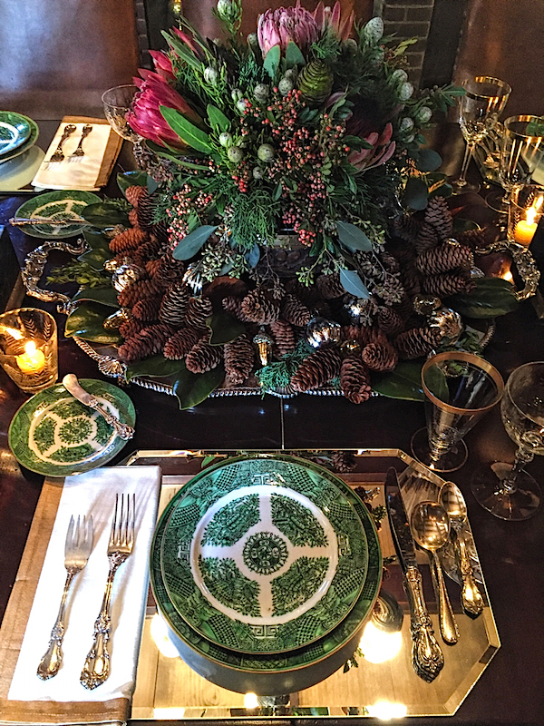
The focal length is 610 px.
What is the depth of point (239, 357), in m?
0.772
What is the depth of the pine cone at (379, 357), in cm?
81.8
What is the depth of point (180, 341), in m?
0.834
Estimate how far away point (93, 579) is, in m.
0.653
